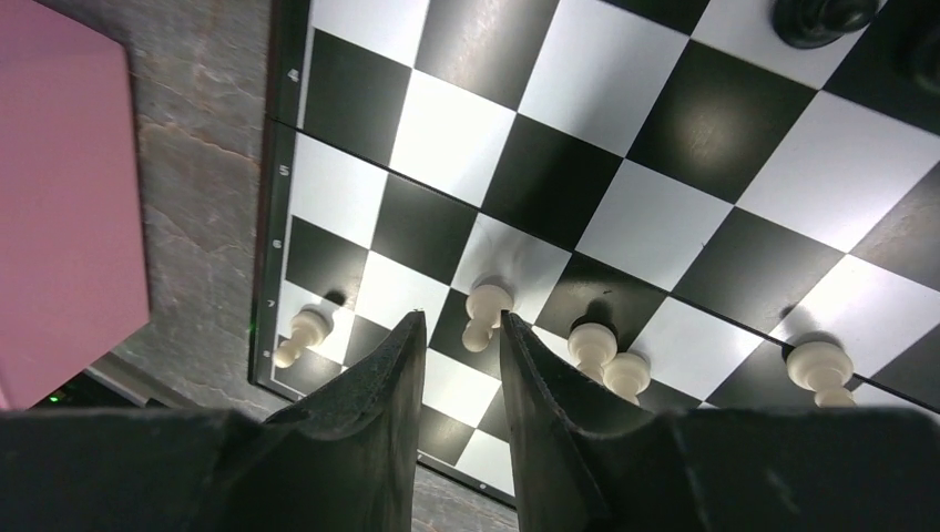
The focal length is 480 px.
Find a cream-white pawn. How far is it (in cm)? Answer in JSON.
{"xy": [820, 368], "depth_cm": 13.3}
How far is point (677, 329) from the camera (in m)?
0.150
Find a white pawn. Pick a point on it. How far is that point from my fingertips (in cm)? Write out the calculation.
Where the fingertips would meet: at (461, 323), depth: about 14.9 cm
White pawn: at (308, 324), depth: about 19.1 cm
Forward = object depth - fingertip depth = 19.1 - 14.9 = 4.2 cm
Right of the fingertips: about -6.2 cm
Down from the fingertips: about 0.5 cm
Total distance = sqrt(forward^2 + right^2 + down^2) = sqrt(4.2^2 + (-6.2)^2 + 0.5^2) = 7.5 cm
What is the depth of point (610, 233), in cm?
14.0
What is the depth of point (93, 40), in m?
0.164
